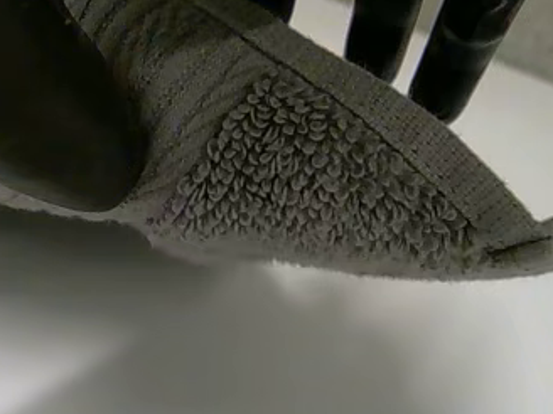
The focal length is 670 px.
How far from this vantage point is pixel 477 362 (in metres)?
0.301

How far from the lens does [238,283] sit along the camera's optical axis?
304 mm

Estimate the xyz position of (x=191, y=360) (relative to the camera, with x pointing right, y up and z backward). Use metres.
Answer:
(-0.034, -0.062, -0.261)

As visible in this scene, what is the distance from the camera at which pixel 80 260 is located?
291 mm

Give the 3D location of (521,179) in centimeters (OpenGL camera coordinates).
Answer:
(15.1, 1.6, -44.5)

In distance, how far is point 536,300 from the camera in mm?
345

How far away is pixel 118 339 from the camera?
0.854 ft

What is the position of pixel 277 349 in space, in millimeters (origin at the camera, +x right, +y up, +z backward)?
(0, -60, -277)

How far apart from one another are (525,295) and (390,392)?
10.8cm

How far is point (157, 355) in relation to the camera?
259mm

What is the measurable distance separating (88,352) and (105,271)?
0.155 ft

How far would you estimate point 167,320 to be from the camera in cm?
27.5

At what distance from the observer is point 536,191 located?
436mm

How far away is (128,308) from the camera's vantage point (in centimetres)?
27.5
